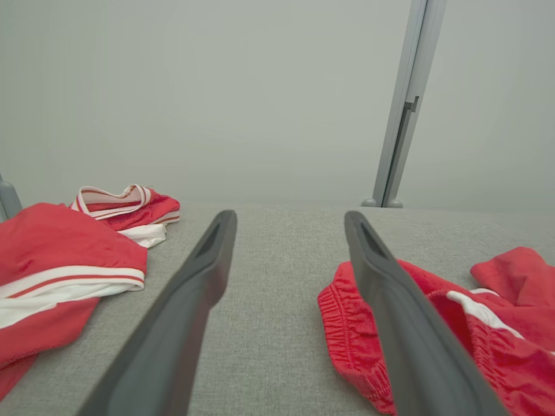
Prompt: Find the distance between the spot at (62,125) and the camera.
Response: 26.6 inches.

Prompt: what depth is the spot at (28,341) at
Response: 7.5 inches.

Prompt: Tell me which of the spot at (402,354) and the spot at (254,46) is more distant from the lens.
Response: The spot at (254,46).

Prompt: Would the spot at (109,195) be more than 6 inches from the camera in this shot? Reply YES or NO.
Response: YES.

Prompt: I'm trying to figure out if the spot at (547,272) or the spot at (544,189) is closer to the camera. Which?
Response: The spot at (547,272).

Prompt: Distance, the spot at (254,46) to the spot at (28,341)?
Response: 23.0 inches.

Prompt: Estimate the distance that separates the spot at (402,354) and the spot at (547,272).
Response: 10.4 inches.

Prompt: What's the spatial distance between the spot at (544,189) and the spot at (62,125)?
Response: 48.4 inches.

